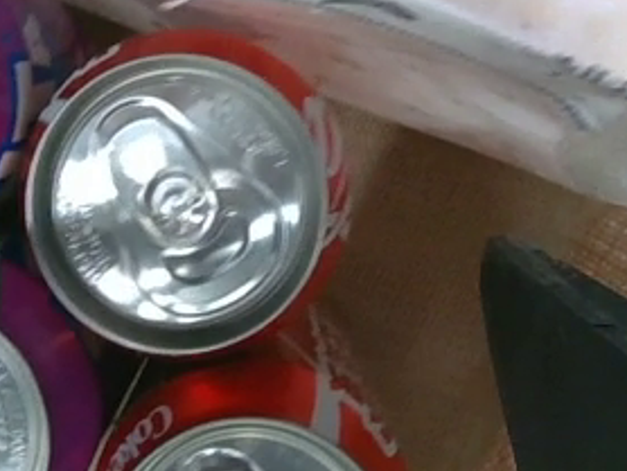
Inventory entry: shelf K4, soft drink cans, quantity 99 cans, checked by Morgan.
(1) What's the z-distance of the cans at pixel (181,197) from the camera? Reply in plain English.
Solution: 0.157 meters or so.
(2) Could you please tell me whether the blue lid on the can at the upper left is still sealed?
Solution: The lid on that can is actually silver rather than blue, and it looks sealed.
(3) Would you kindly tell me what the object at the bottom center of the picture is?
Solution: It is a red Coke can.
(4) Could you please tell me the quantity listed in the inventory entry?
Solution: 99 cans
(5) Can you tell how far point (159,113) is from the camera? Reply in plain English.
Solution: 0.156 meters, roughly.
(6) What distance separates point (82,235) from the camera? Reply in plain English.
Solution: The camera is 0.158 meters from point (82,235).
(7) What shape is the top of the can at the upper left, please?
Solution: The top of that can is round.
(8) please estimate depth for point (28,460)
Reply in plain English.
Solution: The depth is 0.161 meters.
